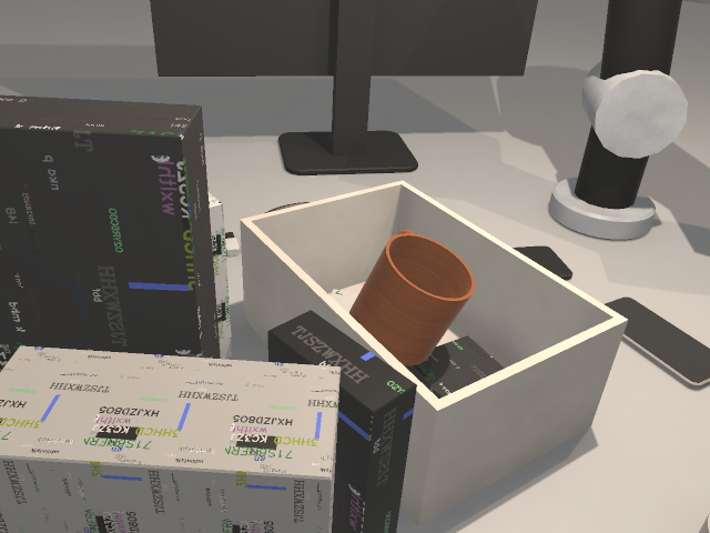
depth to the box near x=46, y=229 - 38.4cm.
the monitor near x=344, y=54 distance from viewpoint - 97.3cm.
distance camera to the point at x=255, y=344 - 65.0cm.
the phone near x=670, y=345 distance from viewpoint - 67.3cm.
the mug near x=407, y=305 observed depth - 53.1cm.
